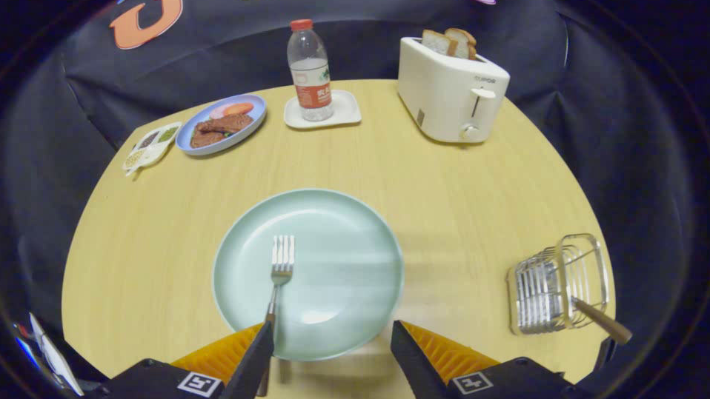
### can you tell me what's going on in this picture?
a gripper is over a light wooden table set with a pale green plate and a fork, with a toaster, a bottle, a dish of food and a wire basket around it.

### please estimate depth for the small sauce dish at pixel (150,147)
39.7 cm

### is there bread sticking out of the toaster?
yes, there are slices of bread poking out of the top.

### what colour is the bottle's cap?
red

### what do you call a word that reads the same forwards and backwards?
it's called a palindrome.

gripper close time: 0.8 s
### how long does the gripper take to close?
0.8 s

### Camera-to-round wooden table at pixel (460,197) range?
31.8 cm

